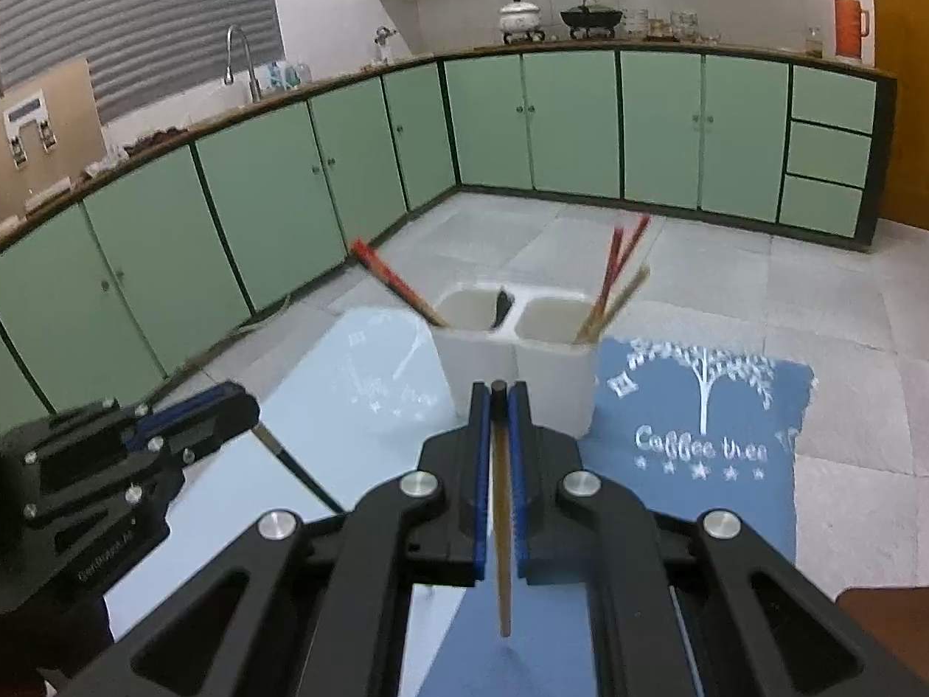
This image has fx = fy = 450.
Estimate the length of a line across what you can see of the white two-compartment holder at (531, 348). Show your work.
Real span ≈ 14.0 cm
Opposite edges: (437, 347), (595, 367)
Apparent span = √((595 − 437)² + (367 − 347)²) = 159 px
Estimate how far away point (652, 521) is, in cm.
6.6
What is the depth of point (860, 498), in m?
0.696
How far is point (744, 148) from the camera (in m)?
1.608
